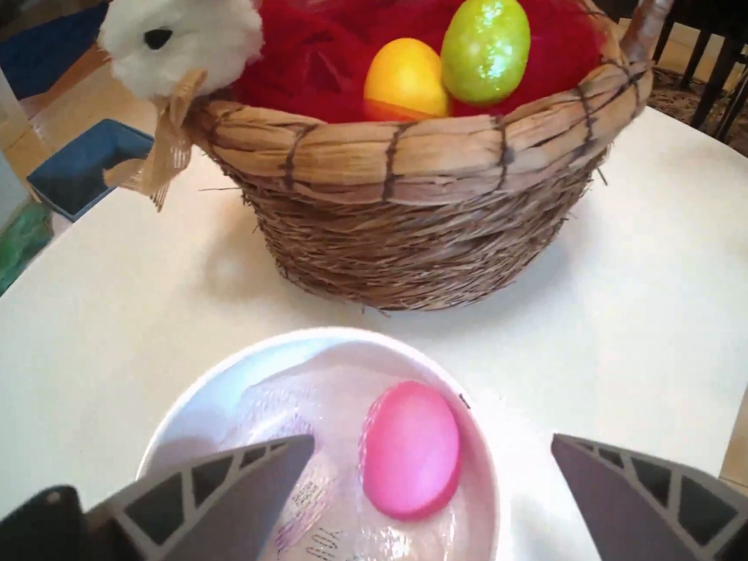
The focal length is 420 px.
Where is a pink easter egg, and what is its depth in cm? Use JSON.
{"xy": [411, 459], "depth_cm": 15.0}
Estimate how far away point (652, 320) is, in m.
0.25
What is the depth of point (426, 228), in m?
0.17
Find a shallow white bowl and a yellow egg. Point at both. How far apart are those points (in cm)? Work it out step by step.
Shallow white bowl: pixel (172, 420), depth ≈ 15.5 cm
Yellow egg: pixel (405, 81), depth ≈ 16.5 cm
Difference in the image plane ≈ 16.4 cm
Depth difference = 16.5 − 15.5 = 1.0 cm
Distance = √(difference in the image plane² + depth difference²) = √(16.4² + 1.0²) = 16.4 cm
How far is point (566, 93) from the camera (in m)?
0.15
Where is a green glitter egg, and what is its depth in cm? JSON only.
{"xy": [483, 45], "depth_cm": 14.9}
